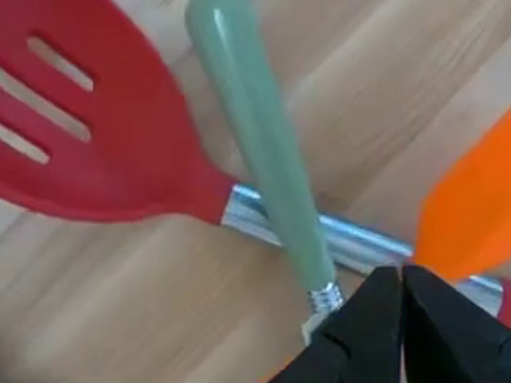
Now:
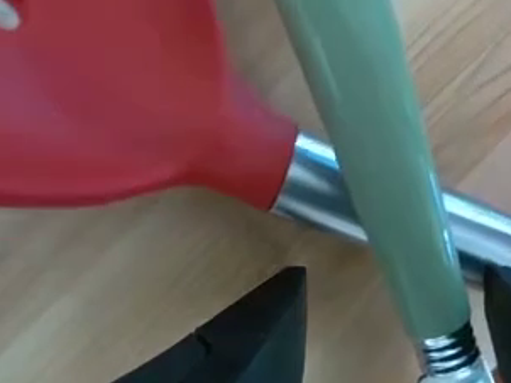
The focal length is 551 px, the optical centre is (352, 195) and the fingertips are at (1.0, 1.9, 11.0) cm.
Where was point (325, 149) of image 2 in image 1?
[254, 193]
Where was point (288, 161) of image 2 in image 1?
[227, 197]
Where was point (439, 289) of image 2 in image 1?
[318, 264]
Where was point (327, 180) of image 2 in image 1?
[255, 210]
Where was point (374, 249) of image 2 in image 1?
[286, 250]
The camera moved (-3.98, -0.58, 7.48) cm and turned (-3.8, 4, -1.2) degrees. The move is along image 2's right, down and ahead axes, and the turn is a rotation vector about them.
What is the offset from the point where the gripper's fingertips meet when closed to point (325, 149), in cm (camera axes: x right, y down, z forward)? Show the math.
Same point in image 1: (254, 193)
Lens distortion: small
Without the rotation = (254, 193) rotated by (3.8, -4, 1.2) degrees = (214, 154)
Shift in x = 214 - 325 = -111 px
Pixels from centre = 214 - 352 = -138 px
Depth = (focal length * move right - pixels from centre * move ahead) / shift = (551 * (-3.98) - (-138) * 7.48) / (-111) = (-2192.98 - (-1032.24)) / (-111) = -1160.74 / (-111) = 10.5 cm
Right of the camera = (x - centre x) * depth / focal length = (325 - 352) * 10.5 / 551 = -0.5 cm
Down from the camera = (y - centre y) * depth / focal length = (149 - 195) * 10.5 / 551 = -0.9 cm
Offset = (right, down, depth) - fingertips = (-0.5, -0.9, 10.5) - (1.0, 1.9, 11.0) = (-1.5, -2.8, -0.5) cm
Would closing now pinch that exact spot? no
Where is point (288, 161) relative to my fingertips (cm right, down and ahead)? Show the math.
Same point in image 1: (227, 197)
Lens distortion: small
Without the rotation = (227, 197) rotated by (3.8, -4, 1.2) degrees = (186, 157)
Shift in x = 186 - 288 = -102 px
Pixels from centre = 186 - 352 = -166 px
Depth = (focal length * move right - pixels from centre * move ahead) / shift = (551 * (-3.98) - (-166) * 7.48) / (-102) = (-2192.98 - (-1241.68)) / (-102) = -951.3 / (-102) = 9.3 cm
Right of the camera = (x - centre x) * depth / focal length = (288 - 352) * 9.3 / 551 = -1.1 cm
Down from the camera = (y - centre y) * depth / focal length = (161 - 195) * 9.3 / 551 = -0.6 cm
Offset = (right, down, depth) - fingertips = (-1.1, -0.6, 9.3) - (1.0, 1.9, 11.0) = (-2.1, -2.5, -1.7) cm
Would closing now pinch that exact spot? no
